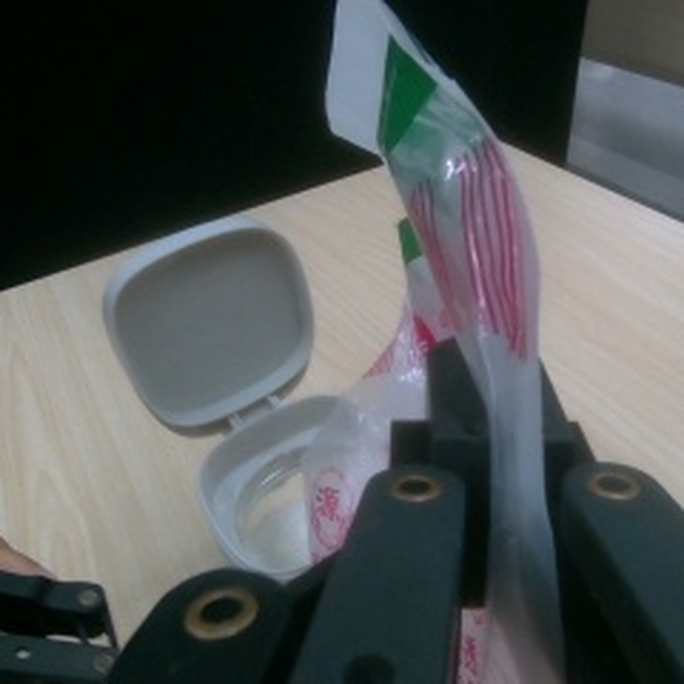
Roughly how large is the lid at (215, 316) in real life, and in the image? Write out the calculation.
True size ≈ 7.3 cm
Edge pixels: (122, 363), (301, 274)
Apparent size = √((301 − 122)² + (363 − 274)²) = 200 px
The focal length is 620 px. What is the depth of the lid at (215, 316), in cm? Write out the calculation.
Distance from the camera = focal length × true size ÷ apparent size = 620 × 7.3 ÷ 200 = 22.6 cm
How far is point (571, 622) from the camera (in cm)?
6.9
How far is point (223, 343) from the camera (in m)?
0.239
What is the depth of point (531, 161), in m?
0.666
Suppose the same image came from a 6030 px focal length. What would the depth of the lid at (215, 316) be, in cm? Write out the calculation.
Distance from the camera = focal length × true size ÷ apparent size = 6030 × 7.3 ÷ 200 = 220.1 cm
